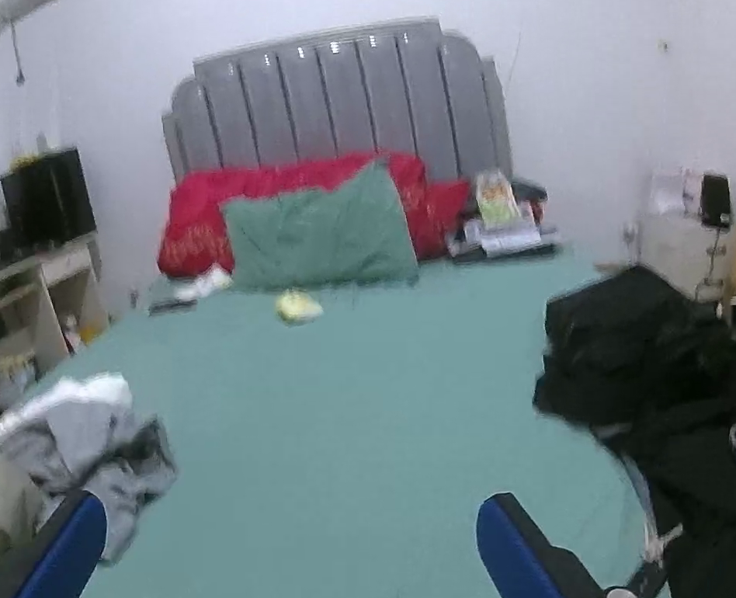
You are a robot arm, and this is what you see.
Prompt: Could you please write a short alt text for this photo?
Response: A bedroom with a large bed, a tall grey headboard and a few belongings scattered about.

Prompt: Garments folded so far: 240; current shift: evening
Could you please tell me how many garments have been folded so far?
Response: 240 garments have been folded so far.

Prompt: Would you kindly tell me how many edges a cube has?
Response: A cube has 12 edges.

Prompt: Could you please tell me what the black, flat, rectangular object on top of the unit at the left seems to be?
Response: It seems to be a television or a monitor.

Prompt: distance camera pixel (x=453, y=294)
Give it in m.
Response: 1.22

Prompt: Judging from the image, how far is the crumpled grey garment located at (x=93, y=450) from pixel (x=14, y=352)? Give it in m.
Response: 1.68

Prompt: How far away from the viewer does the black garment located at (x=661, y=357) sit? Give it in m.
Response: 0.56

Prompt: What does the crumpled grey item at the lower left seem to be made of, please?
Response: It seems to be made of soft fabric.

